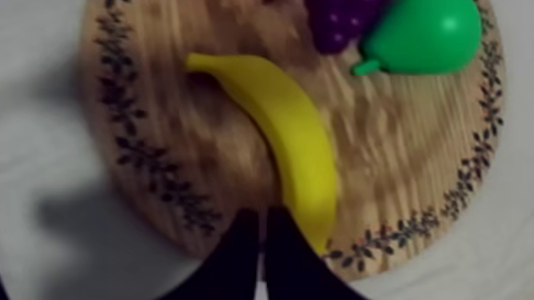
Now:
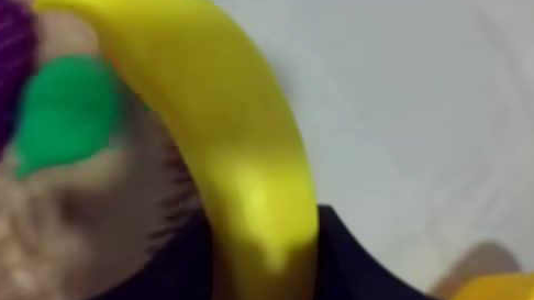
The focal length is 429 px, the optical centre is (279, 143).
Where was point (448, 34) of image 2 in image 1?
out of view
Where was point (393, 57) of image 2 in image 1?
out of view
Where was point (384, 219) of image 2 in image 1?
out of view
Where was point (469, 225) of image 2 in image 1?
out of view
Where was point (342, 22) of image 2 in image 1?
out of view
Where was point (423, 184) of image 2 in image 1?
out of view
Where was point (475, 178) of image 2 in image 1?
out of view
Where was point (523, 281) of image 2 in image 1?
out of view
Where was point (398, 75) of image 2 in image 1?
out of view
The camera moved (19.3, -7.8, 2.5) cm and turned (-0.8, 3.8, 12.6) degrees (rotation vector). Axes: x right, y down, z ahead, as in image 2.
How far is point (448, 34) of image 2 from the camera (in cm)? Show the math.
In image 1: out of view, so can't triangulate
Depth ≈ 37.9 cm
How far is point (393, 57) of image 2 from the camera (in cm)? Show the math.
In image 1: out of view, so can't triangulate
Depth ≈ 35.5 cm
